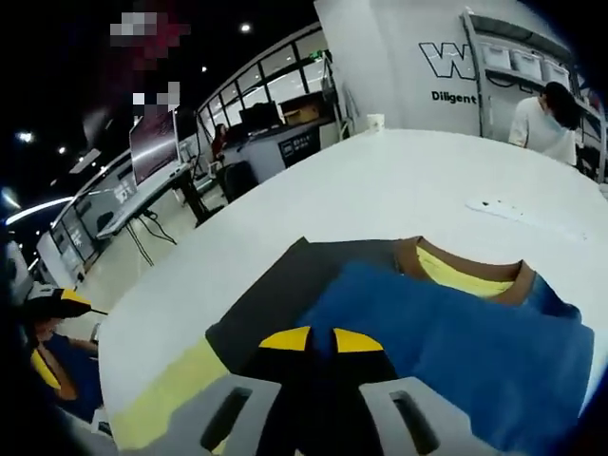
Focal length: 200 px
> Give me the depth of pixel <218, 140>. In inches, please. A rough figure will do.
97 inches
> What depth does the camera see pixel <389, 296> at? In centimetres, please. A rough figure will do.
15 centimetres
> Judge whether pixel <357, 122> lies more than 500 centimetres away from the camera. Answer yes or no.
no
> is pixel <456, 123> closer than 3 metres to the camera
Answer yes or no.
yes
